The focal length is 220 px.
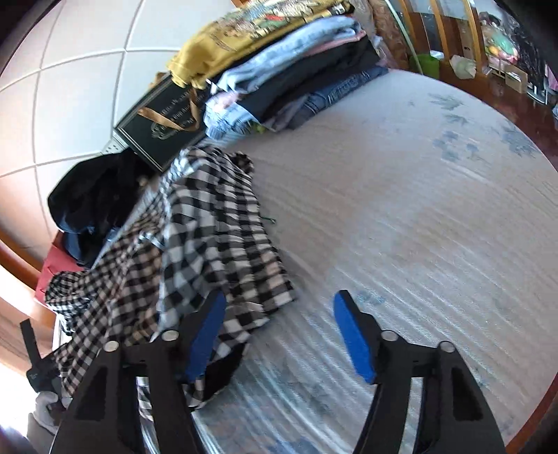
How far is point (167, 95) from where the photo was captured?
0.324 meters

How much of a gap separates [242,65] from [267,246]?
22.7cm

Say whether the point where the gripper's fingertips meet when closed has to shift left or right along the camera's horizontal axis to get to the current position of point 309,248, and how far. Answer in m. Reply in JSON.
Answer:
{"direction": "right", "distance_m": 0.025}

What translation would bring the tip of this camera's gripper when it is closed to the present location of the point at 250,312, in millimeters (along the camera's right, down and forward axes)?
(-20, 15, 12)

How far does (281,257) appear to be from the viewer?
18.0 cm

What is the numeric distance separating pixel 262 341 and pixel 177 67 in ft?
1.057

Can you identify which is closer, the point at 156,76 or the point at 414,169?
the point at 414,169

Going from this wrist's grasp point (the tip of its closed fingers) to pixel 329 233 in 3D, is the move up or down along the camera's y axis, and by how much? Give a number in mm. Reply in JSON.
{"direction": "up", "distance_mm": 40}

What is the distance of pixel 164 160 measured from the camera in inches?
16.40

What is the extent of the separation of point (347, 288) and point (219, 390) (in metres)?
0.126

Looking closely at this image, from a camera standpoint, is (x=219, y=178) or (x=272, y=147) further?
(x=272, y=147)

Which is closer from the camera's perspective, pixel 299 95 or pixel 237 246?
pixel 237 246

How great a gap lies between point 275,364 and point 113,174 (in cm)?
51.0

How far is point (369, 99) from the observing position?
0.817ft

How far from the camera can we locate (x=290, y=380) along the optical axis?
0.407 ft

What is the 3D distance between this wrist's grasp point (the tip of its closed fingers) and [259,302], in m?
0.024

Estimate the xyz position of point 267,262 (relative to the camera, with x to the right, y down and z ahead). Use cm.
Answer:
(-0.8, 1.9, 16.1)

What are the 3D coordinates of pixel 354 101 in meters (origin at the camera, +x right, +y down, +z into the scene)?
(0.114, -0.201, 0.260)

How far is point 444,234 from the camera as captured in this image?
0.409 feet

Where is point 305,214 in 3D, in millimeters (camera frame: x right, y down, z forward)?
(25, -21, 193)

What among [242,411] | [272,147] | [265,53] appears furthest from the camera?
[272,147]

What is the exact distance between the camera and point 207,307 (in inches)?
3.80

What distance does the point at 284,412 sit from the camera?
112 mm

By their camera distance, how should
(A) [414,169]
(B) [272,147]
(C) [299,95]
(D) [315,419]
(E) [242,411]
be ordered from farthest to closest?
(B) [272,147] > (C) [299,95] > (A) [414,169] > (E) [242,411] > (D) [315,419]

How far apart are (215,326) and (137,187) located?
481mm

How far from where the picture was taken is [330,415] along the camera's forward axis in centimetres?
9.9

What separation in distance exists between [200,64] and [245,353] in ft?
1.022
